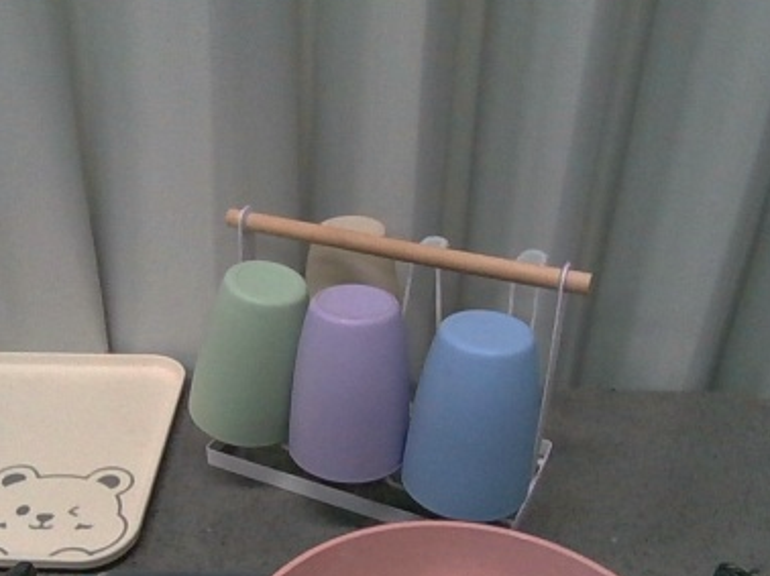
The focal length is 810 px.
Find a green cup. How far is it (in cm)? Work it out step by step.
Location: (241, 383)
Opposite edges: (233, 445), (261, 262)
Apparent size = sqrt((261 - 233)**2 + (445 - 262)**2) = 185 px
Physical size ~ 12.2 cm
Distance = focal length * physical size / apparent size = 810 * 12.2 / 185 = 53.4 cm
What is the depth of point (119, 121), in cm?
62.9
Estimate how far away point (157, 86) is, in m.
0.606
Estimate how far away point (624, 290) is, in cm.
70.8
